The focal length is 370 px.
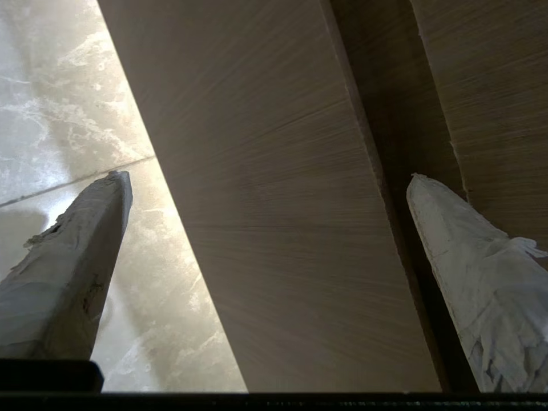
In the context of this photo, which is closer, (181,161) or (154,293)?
(181,161)

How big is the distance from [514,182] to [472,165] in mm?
13

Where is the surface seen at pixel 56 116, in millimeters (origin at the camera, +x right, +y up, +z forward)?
(-296, 121, 473)

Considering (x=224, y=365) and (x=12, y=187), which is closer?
(x=12, y=187)

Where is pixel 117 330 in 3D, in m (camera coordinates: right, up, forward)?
(-0.222, -0.177, 0.500)

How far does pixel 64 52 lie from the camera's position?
0.482m

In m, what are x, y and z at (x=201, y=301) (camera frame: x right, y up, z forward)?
(-0.115, -0.150, 0.568)

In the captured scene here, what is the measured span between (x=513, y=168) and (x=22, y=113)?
1.754 ft

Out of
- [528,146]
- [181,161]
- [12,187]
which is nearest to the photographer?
[528,146]

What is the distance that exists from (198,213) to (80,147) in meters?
0.287

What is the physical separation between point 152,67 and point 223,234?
5.77 inches

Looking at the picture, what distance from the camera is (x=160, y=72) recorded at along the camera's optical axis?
11.01 inches

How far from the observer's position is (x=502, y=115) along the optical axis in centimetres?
11.6

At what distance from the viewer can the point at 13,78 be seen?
0.448m

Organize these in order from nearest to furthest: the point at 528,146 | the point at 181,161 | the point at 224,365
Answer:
the point at 528,146 < the point at 181,161 < the point at 224,365

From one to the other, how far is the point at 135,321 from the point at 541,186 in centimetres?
51.6

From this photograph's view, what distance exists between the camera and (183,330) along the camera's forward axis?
55.0cm

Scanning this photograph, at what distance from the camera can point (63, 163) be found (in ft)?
1.557

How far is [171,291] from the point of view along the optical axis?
1.779ft

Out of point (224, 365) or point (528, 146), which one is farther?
point (224, 365)

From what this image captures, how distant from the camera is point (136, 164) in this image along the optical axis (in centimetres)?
52.7

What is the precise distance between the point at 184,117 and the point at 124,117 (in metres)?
0.301

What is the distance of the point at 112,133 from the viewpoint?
1.673 feet
